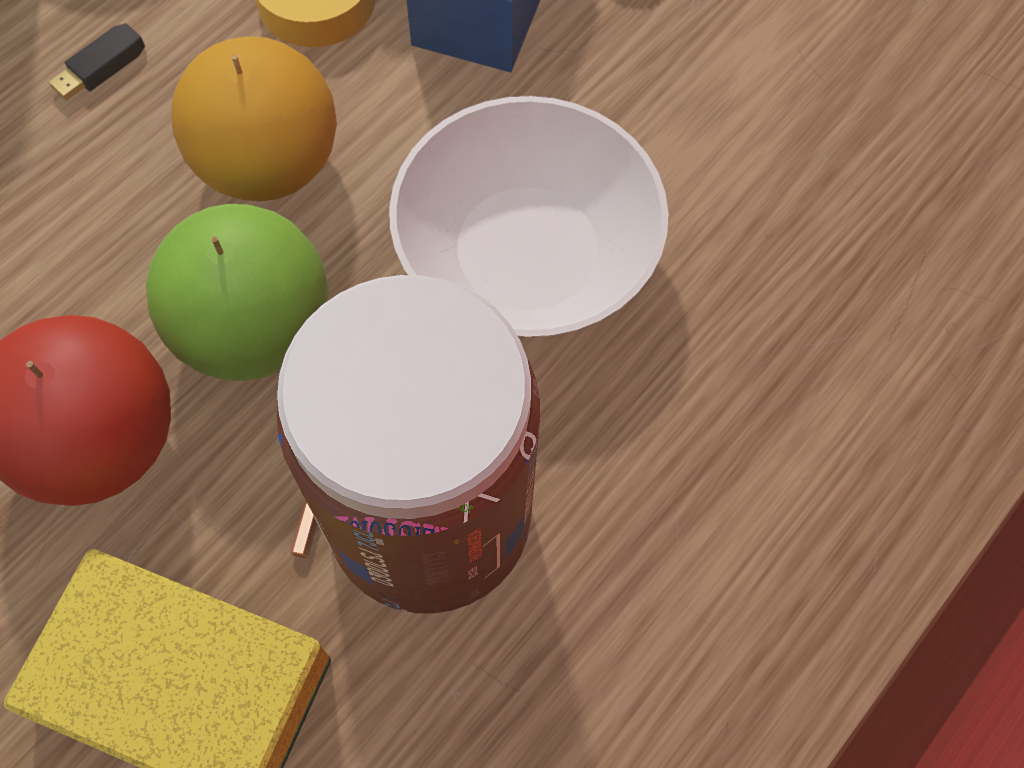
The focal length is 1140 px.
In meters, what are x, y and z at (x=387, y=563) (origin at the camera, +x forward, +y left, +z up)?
(0.392, 0.043, -0.062)

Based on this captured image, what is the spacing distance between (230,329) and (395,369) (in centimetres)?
12.5

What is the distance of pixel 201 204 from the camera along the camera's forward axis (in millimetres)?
545

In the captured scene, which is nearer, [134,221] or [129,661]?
[129,661]

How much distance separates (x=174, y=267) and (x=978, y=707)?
1.197ft

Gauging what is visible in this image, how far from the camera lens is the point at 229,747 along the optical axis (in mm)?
415

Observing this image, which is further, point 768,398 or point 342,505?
point 768,398

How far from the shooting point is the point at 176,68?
576mm

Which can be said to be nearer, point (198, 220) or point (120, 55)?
point (198, 220)

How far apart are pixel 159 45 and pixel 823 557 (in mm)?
409

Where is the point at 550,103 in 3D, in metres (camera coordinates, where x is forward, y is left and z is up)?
(0.526, -0.018, 0.129)

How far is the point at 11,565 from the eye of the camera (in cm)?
47.5

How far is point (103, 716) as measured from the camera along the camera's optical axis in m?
0.419

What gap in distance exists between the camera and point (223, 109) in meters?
0.489

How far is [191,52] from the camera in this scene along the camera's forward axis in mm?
580

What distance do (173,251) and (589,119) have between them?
0.644 feet

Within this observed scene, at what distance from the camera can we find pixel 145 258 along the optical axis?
533 millimetres
